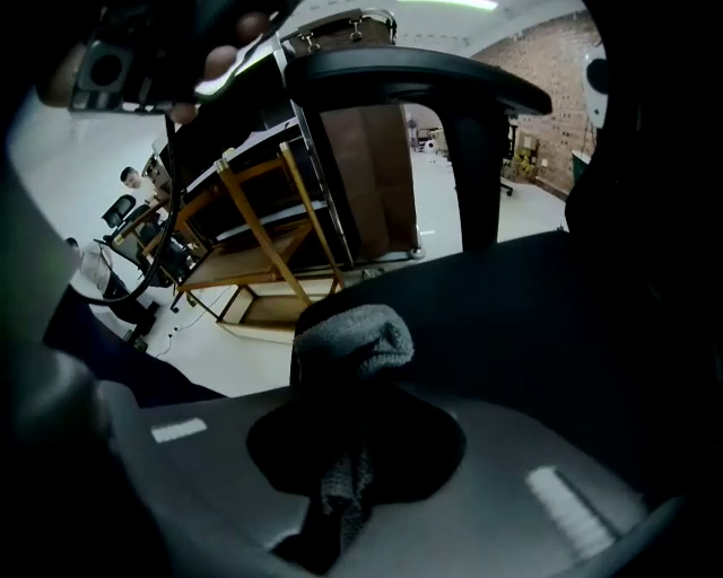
(1) Do you see a grey cloth anywhere? Yes or no?
Solution: yes
(2) From the point at (385, 133), how far is the point at (304, 222) in centimetres?
Solution: approximately 38.6 cm
